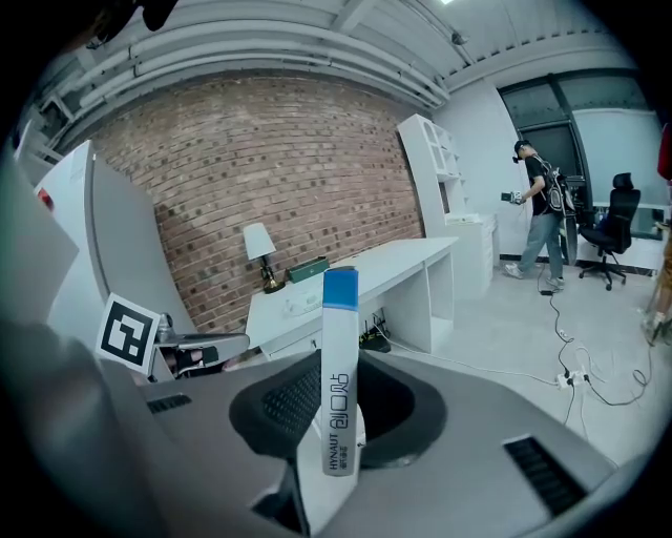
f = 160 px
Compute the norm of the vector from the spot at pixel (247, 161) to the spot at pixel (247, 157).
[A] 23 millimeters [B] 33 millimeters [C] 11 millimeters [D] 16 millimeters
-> [B]
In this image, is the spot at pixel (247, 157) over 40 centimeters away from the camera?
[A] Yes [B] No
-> [A]
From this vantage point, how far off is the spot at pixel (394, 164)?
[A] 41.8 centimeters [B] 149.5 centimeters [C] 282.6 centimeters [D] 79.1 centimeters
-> [B]
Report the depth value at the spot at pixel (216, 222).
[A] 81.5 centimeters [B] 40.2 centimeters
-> [A]
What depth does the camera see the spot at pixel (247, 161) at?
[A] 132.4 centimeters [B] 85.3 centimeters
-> [B]
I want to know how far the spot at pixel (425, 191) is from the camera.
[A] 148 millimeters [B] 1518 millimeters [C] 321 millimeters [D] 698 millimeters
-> [B]
